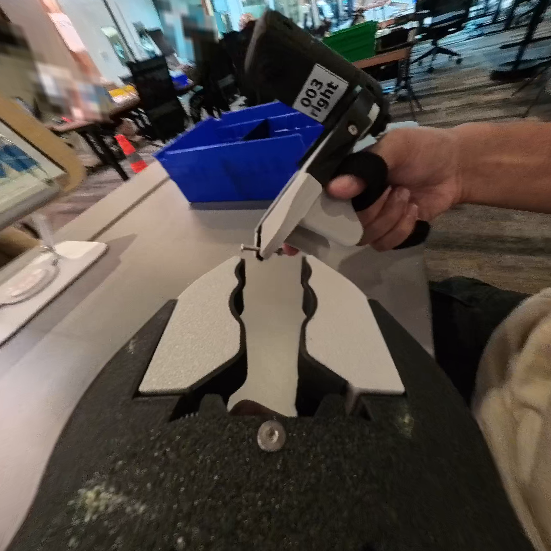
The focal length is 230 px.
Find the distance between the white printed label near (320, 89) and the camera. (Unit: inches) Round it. Depth: 7 inches.
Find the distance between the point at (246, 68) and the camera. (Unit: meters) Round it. 0.18 meters, roughly.
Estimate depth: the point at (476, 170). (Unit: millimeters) Estimated at 201 millimeters.
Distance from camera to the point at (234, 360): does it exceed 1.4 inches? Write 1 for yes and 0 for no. 1
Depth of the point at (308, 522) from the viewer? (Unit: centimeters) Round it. Depth: 4 centimeters.
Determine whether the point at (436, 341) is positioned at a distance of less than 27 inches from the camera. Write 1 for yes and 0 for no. 1
